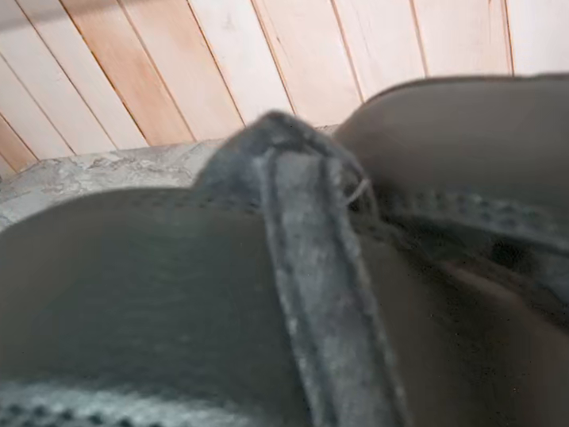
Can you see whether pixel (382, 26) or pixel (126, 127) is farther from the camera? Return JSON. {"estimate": "pixel (126, 127)"}
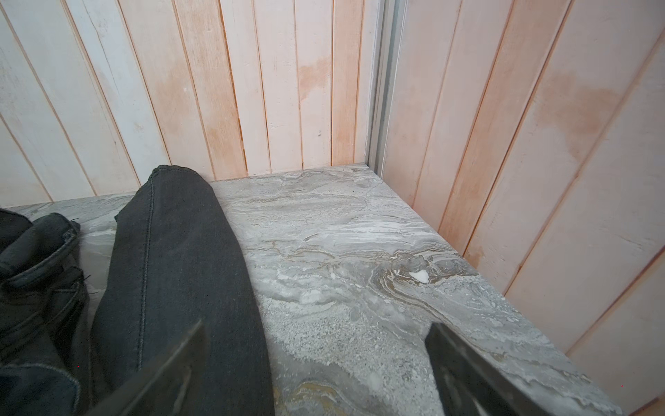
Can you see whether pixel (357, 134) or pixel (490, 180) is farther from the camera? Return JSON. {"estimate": "pixel (357, 134)"}
